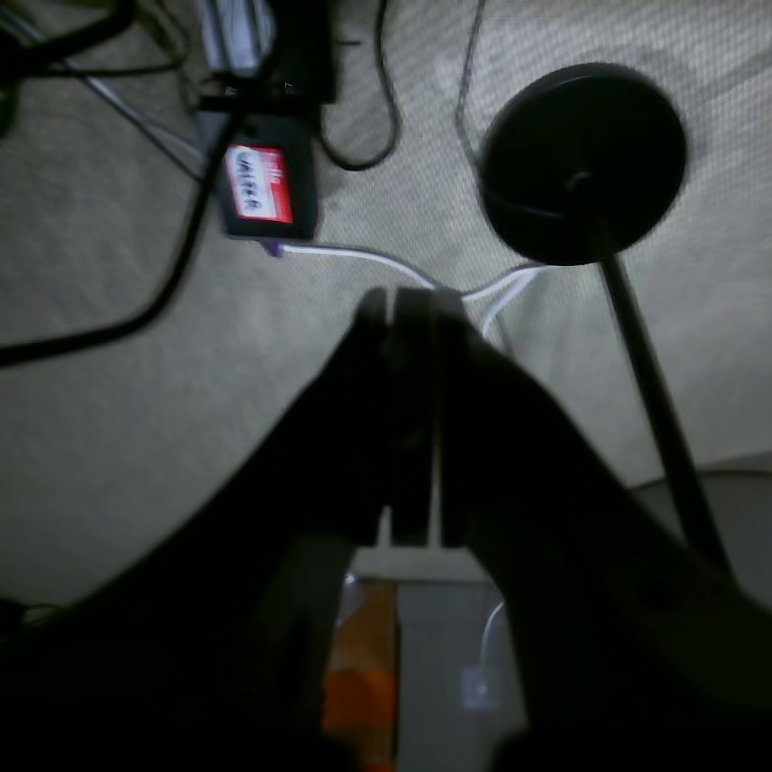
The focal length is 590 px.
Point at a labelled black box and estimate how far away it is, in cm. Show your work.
Position in the image: (266, 187)
Endpoints: (262, 113), (262, 239)
Size in the image = 239 - 113 = 126 px
Actual size ≈ 12.2 cm
Depth = focal length * actual size / size in the image = 590 * 12.2 / 126 = 57.1 cm
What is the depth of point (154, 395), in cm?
91.4
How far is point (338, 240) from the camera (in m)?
0.699
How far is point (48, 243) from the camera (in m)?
0.697
